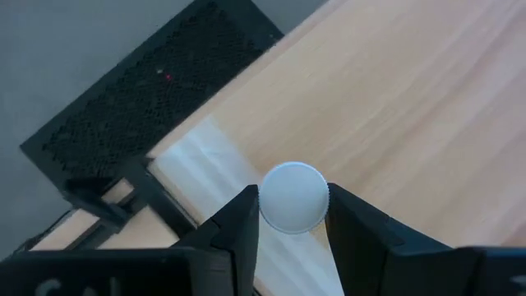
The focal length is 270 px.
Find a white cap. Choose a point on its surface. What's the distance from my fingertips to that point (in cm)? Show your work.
Where the fingertips would meet: pixel (290, 197), depth ≈ 11.0 cm
White cap: pixel (292, 188), depth ≈ 9.8 cm
Ahead = object depth - fingertip depth = 9.8 - 11.0 = -1.2 cm
Right of the fingertips ≈ 0.0 cm
Down from the fingertips ≈ -0.5 cm
Total distance = sqrt(ahead^2 + right^2 + down^2) = sqrt((-1.2)^2 + 0.0^2 + (-0.5)^2) = 1.3 cm
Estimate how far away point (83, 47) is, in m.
1.104
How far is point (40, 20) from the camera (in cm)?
110.0
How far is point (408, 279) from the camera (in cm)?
5.2
